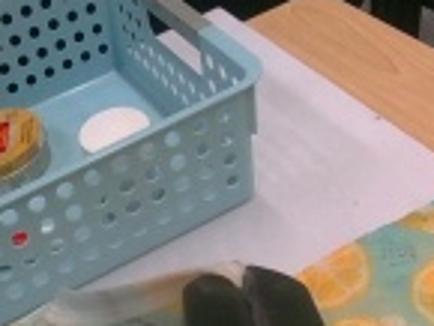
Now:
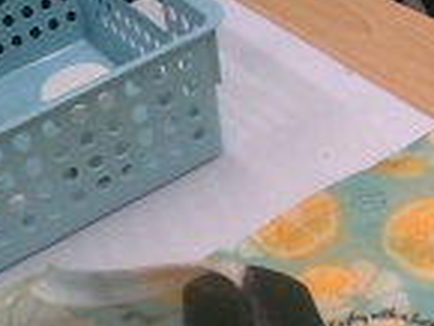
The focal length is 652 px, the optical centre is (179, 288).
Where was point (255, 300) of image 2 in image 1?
on the gripper
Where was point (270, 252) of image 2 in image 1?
hidden
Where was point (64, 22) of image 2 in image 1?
[96, 54]
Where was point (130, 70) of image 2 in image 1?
[172, 123]
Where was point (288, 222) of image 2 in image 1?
[320, 273]
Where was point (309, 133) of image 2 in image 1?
[339, 179]
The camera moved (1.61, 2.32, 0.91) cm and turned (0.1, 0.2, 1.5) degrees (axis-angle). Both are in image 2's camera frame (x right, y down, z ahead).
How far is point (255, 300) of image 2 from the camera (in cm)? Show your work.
Same point in image 1: it moves with the camera, so can't triangulate
Estimated depth: about 10.5 cm
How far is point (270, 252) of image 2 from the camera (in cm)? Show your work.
Same point in image 1: hidden, so can't triangulate
Estimated depth: about 31.5 cm
